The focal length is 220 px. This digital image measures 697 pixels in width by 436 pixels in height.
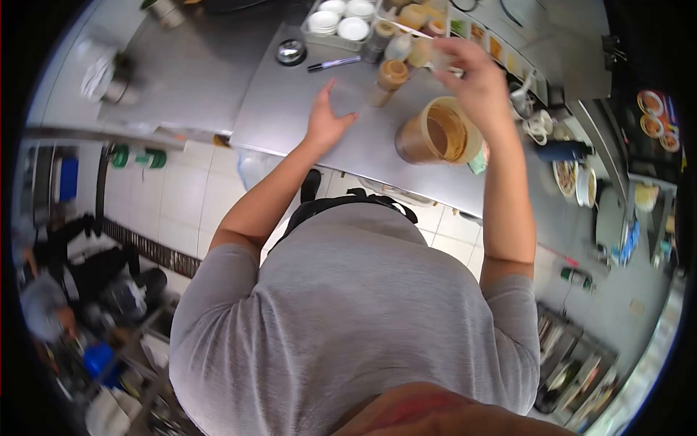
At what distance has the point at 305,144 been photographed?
363mm

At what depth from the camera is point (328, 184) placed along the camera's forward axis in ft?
4.45

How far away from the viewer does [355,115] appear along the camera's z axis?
388 mm

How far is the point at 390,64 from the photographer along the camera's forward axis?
321 mm

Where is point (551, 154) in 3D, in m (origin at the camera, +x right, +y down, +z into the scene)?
(0.757, -0.263, 0.559)

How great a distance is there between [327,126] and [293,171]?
97 mm

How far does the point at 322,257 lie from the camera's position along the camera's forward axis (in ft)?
0.64

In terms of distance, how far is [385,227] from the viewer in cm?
33.7

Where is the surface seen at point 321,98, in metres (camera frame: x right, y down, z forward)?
(-0.057, -0.228, 0.358)

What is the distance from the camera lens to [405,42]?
0.34 metres

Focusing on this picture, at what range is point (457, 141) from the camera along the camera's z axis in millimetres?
437

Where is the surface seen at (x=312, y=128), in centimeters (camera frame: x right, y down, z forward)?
(-7.2, -17.0, 36.8)

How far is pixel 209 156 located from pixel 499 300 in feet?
5.18

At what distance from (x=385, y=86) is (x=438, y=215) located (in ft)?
4.24

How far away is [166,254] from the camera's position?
4.143 ft
